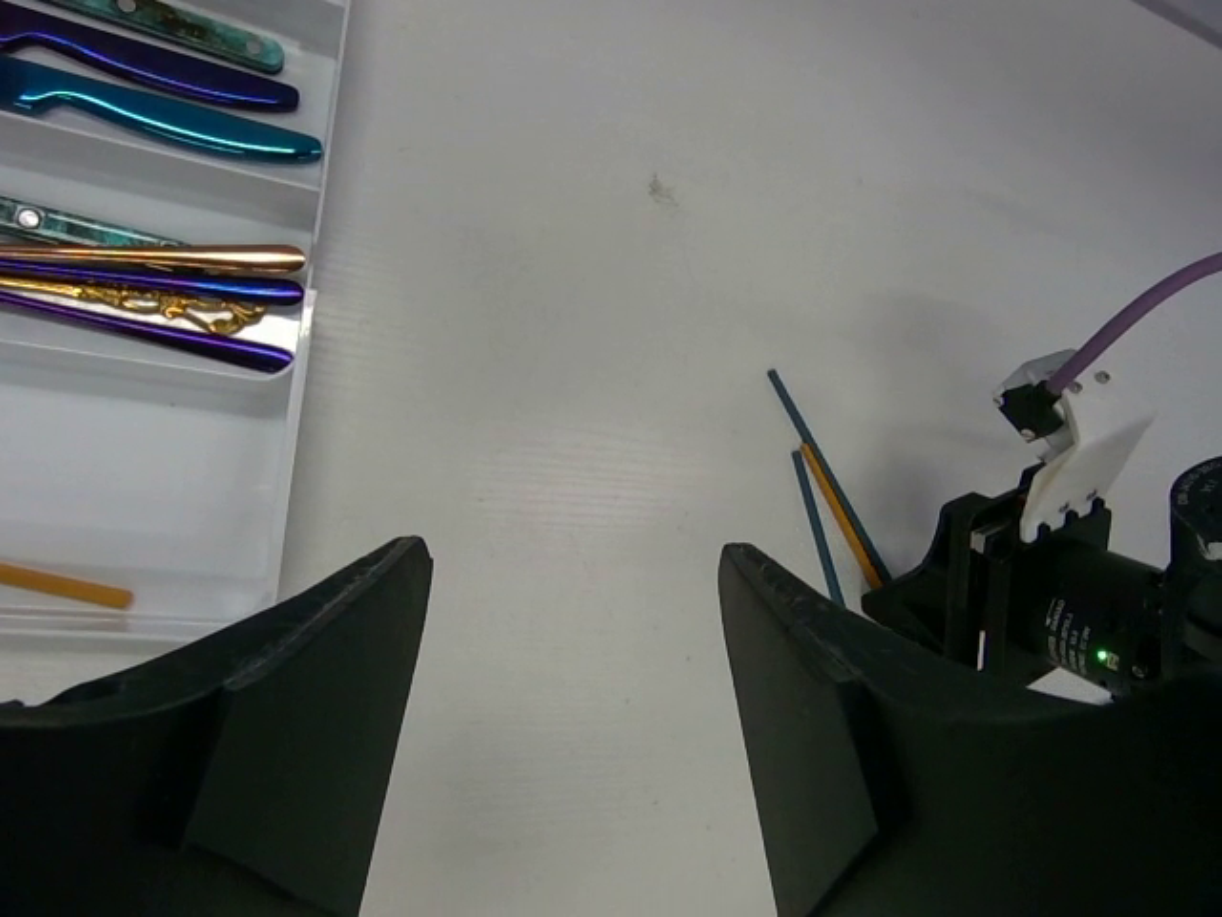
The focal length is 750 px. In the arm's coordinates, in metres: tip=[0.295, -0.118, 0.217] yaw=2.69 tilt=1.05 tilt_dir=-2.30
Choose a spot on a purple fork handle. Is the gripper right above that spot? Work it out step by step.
Purple fork handle: pixel (159, 67)
Spot straight below the gripper: (399, 549)
Offset right in the picture ≈ -0.102 m
Offset up in the picture ≈ 0.190 m
Picture right, in the arm's axes = (cos(yaw), sin(yaw)) = (cos(2.69), sin(2.69)) = (-0.900, 0.436)
Picture up, in the arm's axes = (-sin(yaw), cos(yaw)) = (-0.436, -0.900)
Move = offset right × picture right + offset up × picture up = -0.102 × (-0.900, 0.436) + 0.190 × (-0.436, -0.900) = (0.009, -0.215) m
Goal = tip + move = (0.295, -0.118) + (0.009, -0.215) = (0.304, -0.333) m
Length of the move = √(0.009² + (-0.215)²) = 0.215 m
Lined up (within 0.02 m)? 0.215 ≥ 0.02, so no
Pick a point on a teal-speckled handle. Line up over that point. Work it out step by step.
Teal-speckled handle: pixel (210, 37)
Spot straight below the gripper: (399, 549)
Offset right in the picture ≈ -0.085 m
Offset up in the picture ≈ 0.207 m
Picture right, in the arm's axes = (cos(yaw), sin(yaw)) = (cos(2.69), sin(2.69)) = (-0.900, 0.436)
Picture up, in the arm's axes = (-sin(yaw), cos(yaw)) = (-0.436, -0.900)
Move = offset right × picture right + offset up × picture up = -0.085 × (-0.900, 0.436) + 0.207 × (-0.436, -0.900) = (-0.014, -0.223) m
Goal = tip + move = (0.295, -0.118) + (-0.014, -0.223) = (0.281, -0.341) m
Length of the move = √((-0.014)² + (-0.223)²) = 0.223 m
Lined up to begin with (within 0.02 m)? 0.223 ≥ 0.02, so no
